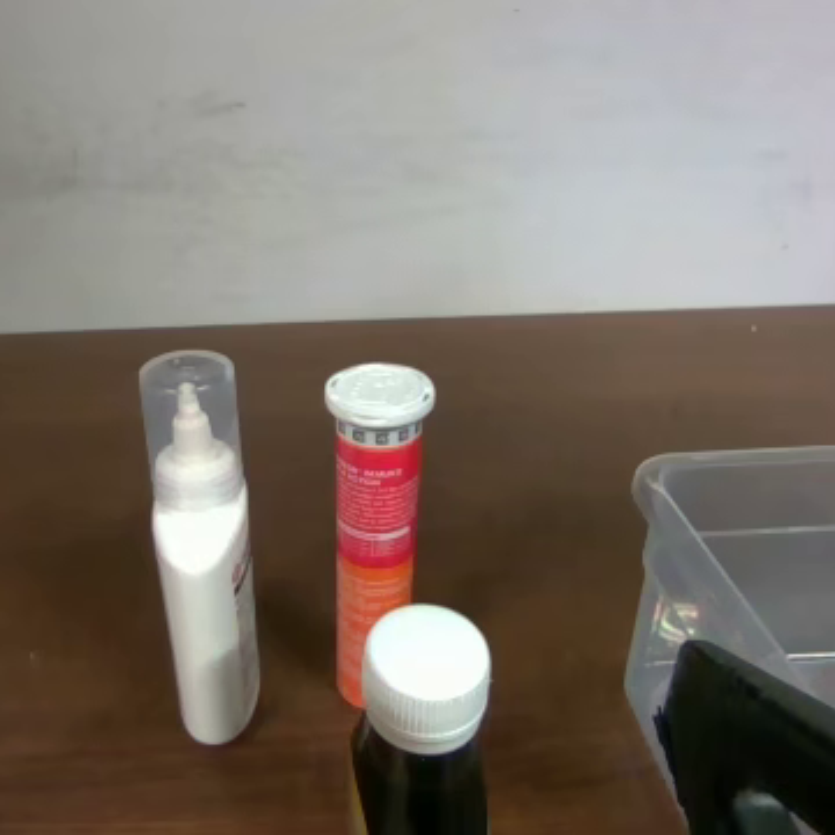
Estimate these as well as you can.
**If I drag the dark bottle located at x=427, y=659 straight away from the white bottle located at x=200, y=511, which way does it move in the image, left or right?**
Right.

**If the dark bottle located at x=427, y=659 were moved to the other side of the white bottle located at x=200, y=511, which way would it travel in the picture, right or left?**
Left.

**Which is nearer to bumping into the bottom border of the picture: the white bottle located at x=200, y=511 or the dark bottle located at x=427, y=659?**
The dark bottle.

